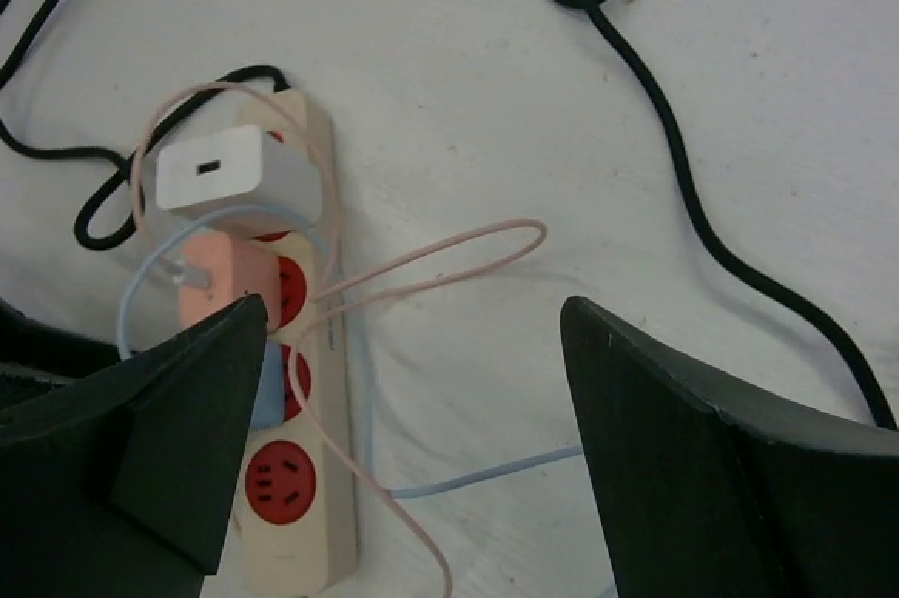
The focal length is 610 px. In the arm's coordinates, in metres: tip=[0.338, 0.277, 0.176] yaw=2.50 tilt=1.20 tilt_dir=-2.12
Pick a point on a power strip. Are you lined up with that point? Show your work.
Power strip: pixel (293, 503)
Spot straight below the gripper: (495, 374)
Offset right in the picture ≈ -0.089 m
Offset up in the picture ≈ -0.058 m
Picture right, in the arm's axes = (cos(yaw), sin(yaw)) = (cos(2.50), sin(2.50)) = (-0.801, 0.598)
Picture up, in the arm's axes = (-sin(yaw), cos(yaw)) = (-0.598, -0.801)
Move = offset right × picture right + offset up × picture up = -0.089 × (-0.801, 0.598) + (-0.058) × (-0.598, -0.801) = (0.106, -0.007) m
Target = tip + move = (0.338, 0.277) + (0.106, -0.007) = (0.444, 0.270) m
Distance to move = √(0.106² + (-0.007)²) = 0.106 m
Lined up (within 0.02 m)? 0.106 ≥ 0.02, so no
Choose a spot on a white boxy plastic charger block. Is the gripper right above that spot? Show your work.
White boxy plastic charger block: pixel (232, 167)
Spot straight below the gripper: (495, 374)
Offset right in the picture ≈ -0.098 m
Offset up in the picture ≈ 0.081 m
Picture right, in the arm's axes = (cos(yaw), sin(yaw)) = (cos(2.50), sin(2.50)) = (-0.801, 0.598)
Picture up, in the arm's axes = (-sin(yaw), cos(yaw)) = (-0.598, -0.801)
Move = offset right × picture right + offset up × picture up = -0.098 × (-0.801, 0.598) + 0.081 × (-0.598, -0.801) = (0.030, -0.123) m
Target = tip + move = (0.338, 0.277) + (0.030, -0.123) = (0.368, 0.154) m
Distance to move = √(0.030² + (-0.123)²) = 0.127 m
Lined up (within 0.02 m)? 0.127 ≥ 0.02, so no
